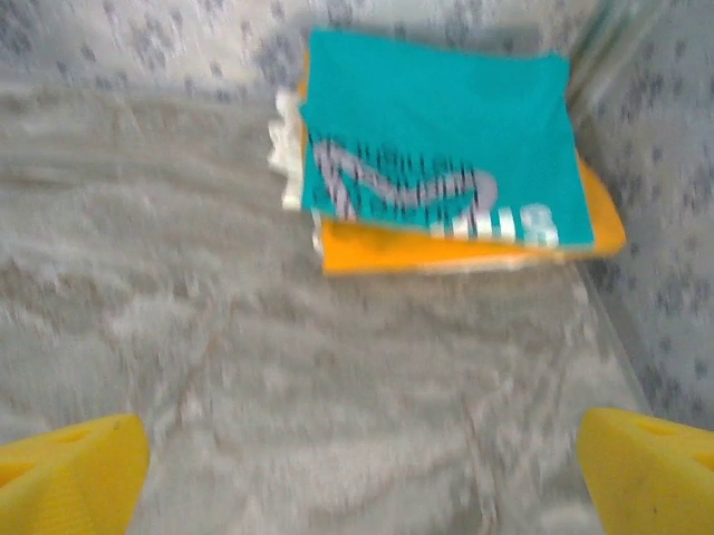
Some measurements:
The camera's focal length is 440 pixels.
I'd like the distance from the camera to the spot at x=282, y=182. (in metres) A rough figure will do. Digits only.
0.38
What's the distance from my viewpoint to the folded orange-yellow t-shirt at pixel x=468, y=253? (in metres) A rough figure will do. Digits only.
0.34
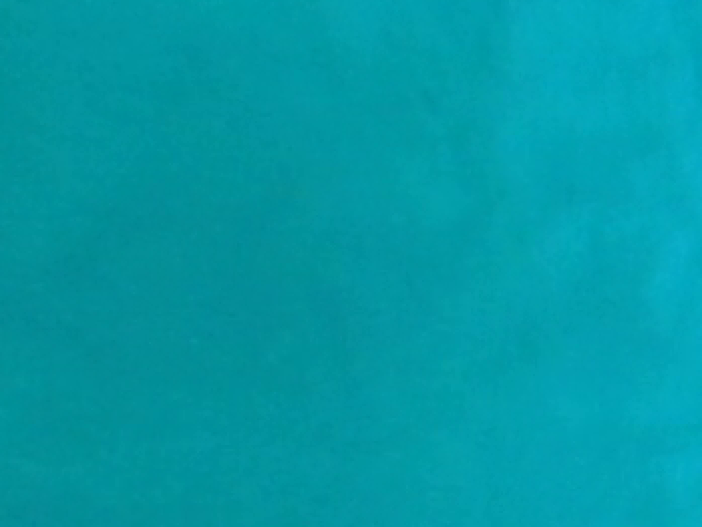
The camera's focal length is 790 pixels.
I'd like the distance from the camera to the spot at x=359, y=21. (in metres) A rough figure will do. Digits only.
0.19
What's the distance from my viewpoint to the teal tee at pixel x=399, y=157? (in metres) A rough figure will do. Digits only.
0.19
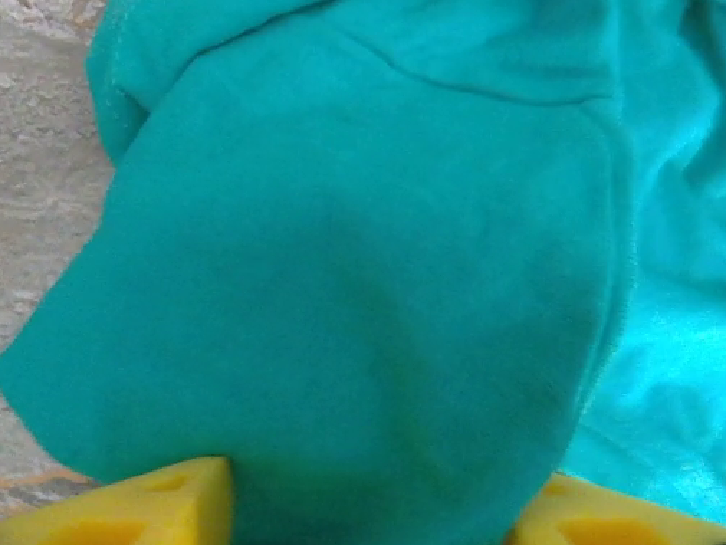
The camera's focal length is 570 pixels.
I'd like the distance from the camera to the teal t-shirt at pixel x=365, y=249. (in metres) A rough figure will do. Digits only.
0.09
What's the distance from my viewpoint to the spot at x=420, y=76? (in metres) A rough figure will do. Digits only.
0.11
